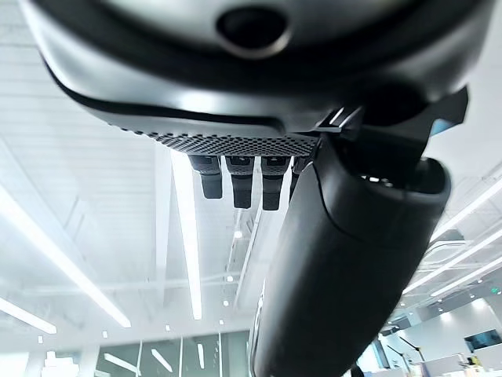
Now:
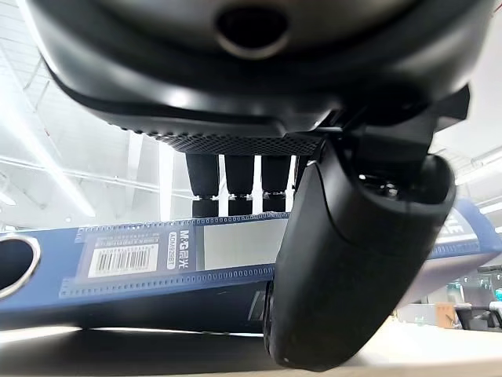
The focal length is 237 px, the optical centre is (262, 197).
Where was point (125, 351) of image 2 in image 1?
out of view
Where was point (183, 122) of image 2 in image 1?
on the gripper
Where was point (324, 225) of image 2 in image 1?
on the gripper
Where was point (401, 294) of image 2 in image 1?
on the gripper
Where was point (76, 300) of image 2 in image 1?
out of view
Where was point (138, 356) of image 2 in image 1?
out of view
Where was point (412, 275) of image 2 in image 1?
on the gripper
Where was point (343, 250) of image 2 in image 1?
on the gripper
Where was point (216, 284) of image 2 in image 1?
out of view
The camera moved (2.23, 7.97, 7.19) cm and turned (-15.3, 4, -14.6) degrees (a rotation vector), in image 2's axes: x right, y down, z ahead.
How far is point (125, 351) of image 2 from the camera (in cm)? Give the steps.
In image 1: out of view, so can't triangulate
Estimated depth ≈ 11.8 cm
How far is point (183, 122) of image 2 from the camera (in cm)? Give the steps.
In image 1: it moves with the camera, so can't triangulate
Estimated depth ≈ 6.4 cm
